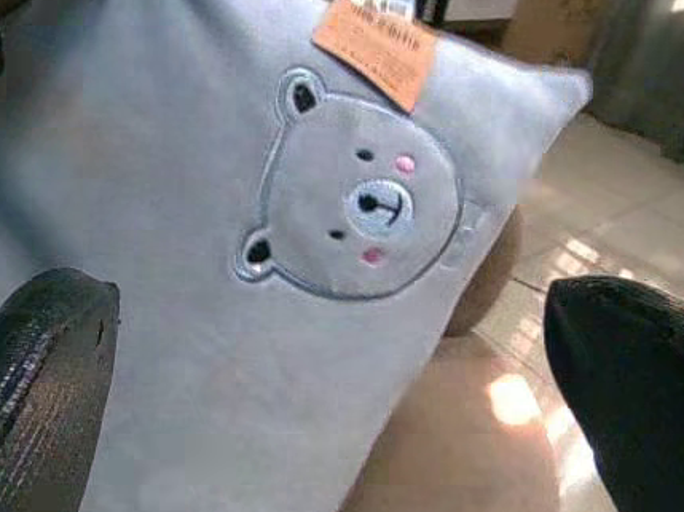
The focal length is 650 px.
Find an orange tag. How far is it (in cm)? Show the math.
Location: (375, 29)
Opposite edges: (328, 5), (427, 78)
Apparent size = √((427 - 328)² + (78 - 5)²) = 123 px
Actual size ≈ 4.3 cm
Depth = focal length · actual size / apparent size = 650 · 4.3 / 123 = 22.7 cm
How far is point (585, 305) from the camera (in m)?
0.093
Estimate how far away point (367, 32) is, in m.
0.226
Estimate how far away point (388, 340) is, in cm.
24.7
